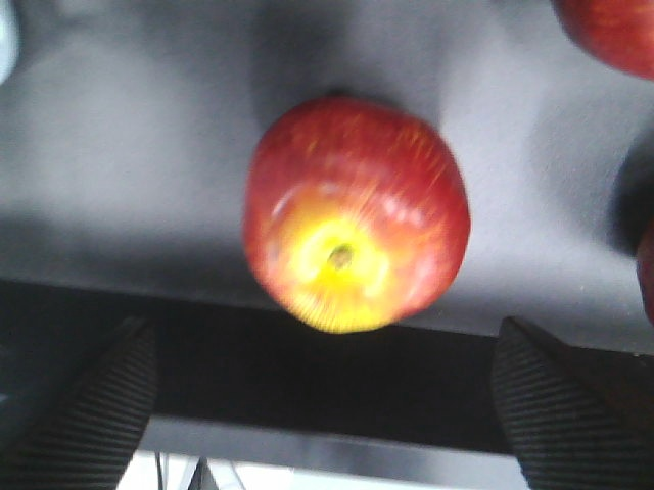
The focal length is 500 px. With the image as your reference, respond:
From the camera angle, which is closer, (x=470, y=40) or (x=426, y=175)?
(x=426, y=175)

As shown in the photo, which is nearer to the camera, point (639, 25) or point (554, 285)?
point (639, 25)

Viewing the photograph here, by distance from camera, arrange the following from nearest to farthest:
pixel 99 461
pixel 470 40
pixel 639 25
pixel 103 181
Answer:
1. pixel 99 461
2. pixel 639 25
3. pixel 470 40
4. pixel 103 181

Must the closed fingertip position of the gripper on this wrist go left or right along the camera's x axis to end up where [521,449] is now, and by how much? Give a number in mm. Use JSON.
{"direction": "right", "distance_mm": 42}

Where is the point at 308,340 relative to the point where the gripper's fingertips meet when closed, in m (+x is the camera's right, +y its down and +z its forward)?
(-0.006, 0.022, 0.120)

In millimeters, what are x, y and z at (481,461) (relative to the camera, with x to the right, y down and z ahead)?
(65, 94, 208)

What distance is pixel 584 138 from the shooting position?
8.40 inches

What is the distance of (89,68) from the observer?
211 mm

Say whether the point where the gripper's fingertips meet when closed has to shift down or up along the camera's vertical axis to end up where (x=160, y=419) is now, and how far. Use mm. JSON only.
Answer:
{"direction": "down", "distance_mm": 43}

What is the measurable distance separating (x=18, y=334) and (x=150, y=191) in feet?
0.265

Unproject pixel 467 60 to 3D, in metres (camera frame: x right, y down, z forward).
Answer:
(0.058, -0.067, 0.202)

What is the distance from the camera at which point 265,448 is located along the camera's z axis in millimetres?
207

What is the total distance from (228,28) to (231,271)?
4.43 inches

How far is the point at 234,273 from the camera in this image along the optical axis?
25.3cm

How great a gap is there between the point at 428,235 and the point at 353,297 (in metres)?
0.030

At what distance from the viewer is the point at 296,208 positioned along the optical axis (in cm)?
15.0

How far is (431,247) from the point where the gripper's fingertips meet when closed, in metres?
0.051

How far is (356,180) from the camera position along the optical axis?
149 mm

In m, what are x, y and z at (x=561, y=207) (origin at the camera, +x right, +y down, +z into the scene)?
(0.107, -0.010, 0.228)

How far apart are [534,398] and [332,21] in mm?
155

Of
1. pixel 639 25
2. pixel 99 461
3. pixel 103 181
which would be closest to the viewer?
pixel 99 461

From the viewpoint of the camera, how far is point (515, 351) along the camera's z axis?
110mm

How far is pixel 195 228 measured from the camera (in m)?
0.245

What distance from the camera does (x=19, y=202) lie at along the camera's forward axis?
241mm

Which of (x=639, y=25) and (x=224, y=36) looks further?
(x=224, y=36)

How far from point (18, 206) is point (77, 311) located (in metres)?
0.057

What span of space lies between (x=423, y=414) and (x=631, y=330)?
122 mm
